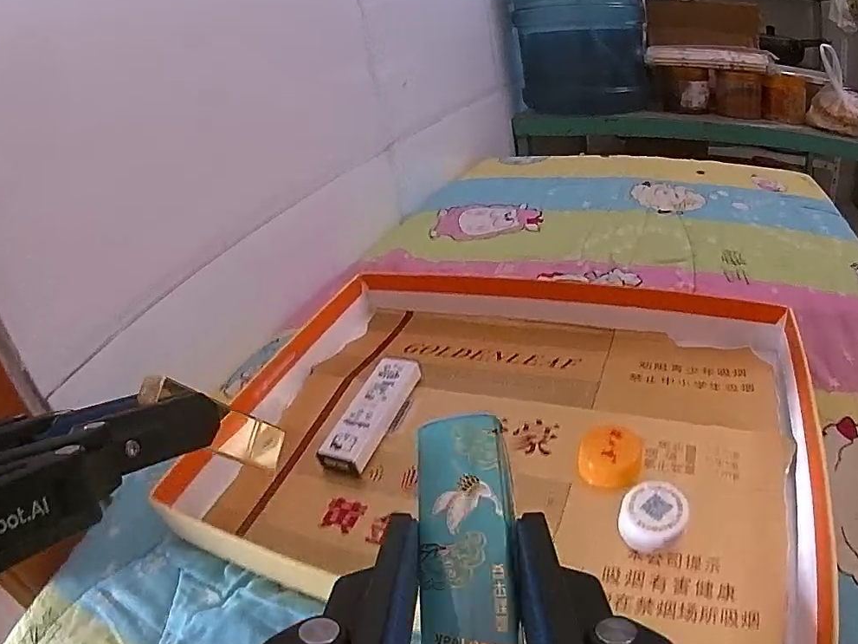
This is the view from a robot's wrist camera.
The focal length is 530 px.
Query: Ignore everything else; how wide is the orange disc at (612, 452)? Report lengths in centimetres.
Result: Around 3.0 centimetres
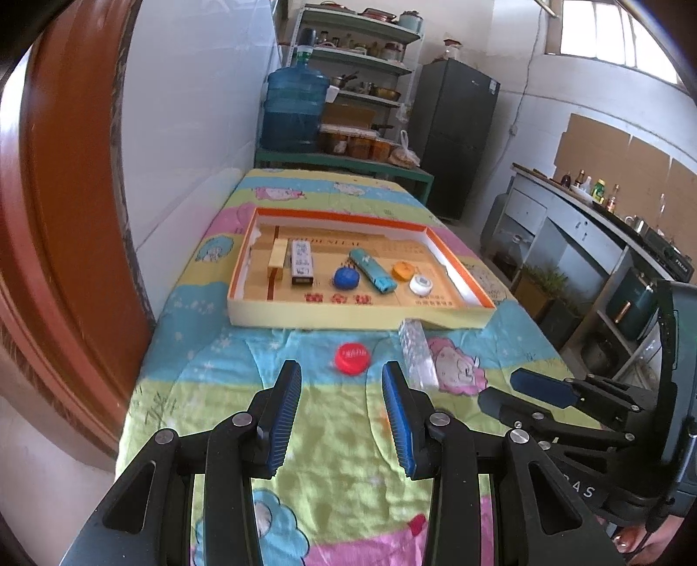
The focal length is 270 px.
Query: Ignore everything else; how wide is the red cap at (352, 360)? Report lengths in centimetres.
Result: Around 3.1 centimetres
